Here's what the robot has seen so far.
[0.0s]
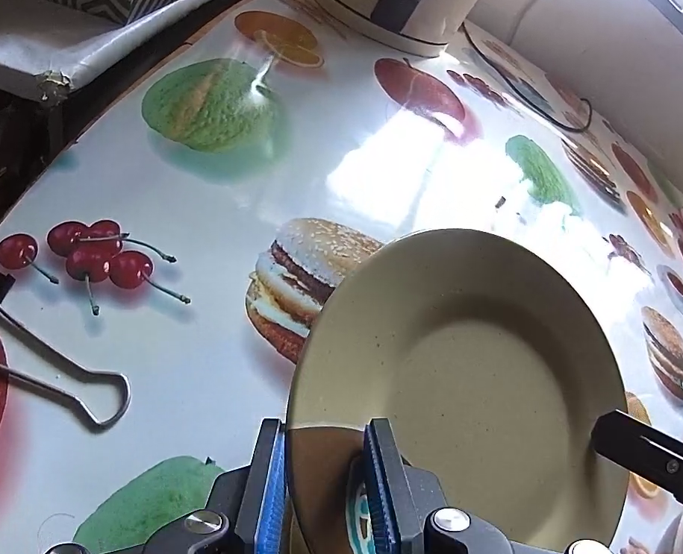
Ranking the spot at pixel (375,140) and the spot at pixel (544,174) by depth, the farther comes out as the spot at pixel (544,174).
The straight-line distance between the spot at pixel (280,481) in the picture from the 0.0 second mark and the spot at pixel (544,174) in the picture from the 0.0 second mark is 14.1 in.
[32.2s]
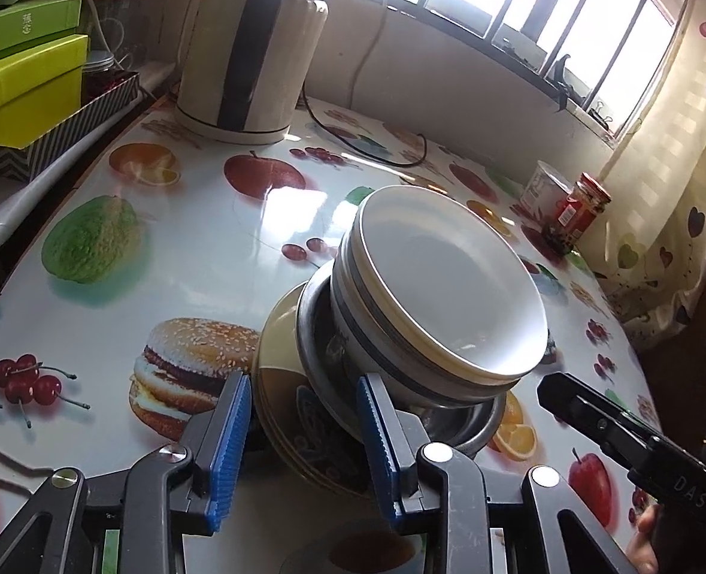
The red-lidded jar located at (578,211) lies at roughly 19.6 in from the camera.
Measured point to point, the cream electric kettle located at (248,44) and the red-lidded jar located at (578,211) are 20.3 in apart.
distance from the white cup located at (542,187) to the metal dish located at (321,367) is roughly 23.0 in
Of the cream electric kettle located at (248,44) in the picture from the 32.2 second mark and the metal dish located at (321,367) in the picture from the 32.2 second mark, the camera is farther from the cream electric kettle.
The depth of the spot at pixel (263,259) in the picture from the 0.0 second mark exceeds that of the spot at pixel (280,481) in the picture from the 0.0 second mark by 4.1 in.
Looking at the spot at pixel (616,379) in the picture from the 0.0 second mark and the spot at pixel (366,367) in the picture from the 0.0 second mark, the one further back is the spot at pixel (616,379) in the picture from the 0.0 second mark.
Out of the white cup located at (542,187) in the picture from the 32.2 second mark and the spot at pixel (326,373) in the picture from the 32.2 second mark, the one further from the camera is the white cup located at (542,187) in the picture from the 32.2 second mark.
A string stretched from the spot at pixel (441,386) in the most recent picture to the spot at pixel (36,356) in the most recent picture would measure 8.4 in.
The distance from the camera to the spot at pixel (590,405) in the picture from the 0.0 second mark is 6.3 in.
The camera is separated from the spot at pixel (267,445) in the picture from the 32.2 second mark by 7.2 in.
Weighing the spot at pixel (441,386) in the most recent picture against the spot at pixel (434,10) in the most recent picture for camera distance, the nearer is the spot at pixel (441,386) in the most recent picture.
